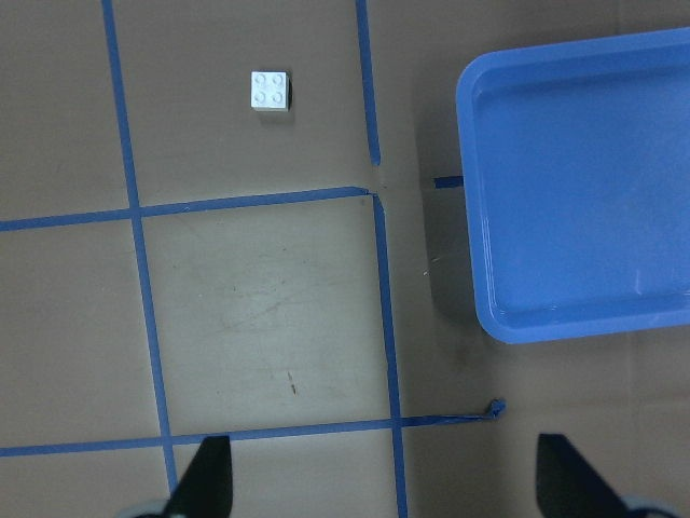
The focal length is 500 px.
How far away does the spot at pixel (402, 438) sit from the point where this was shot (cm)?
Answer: 51.9
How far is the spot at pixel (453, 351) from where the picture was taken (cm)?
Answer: 50.7
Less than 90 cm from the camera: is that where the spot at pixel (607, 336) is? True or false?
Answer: True
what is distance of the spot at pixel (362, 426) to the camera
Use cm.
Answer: 51.9
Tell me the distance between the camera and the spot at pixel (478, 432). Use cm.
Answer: 51.6
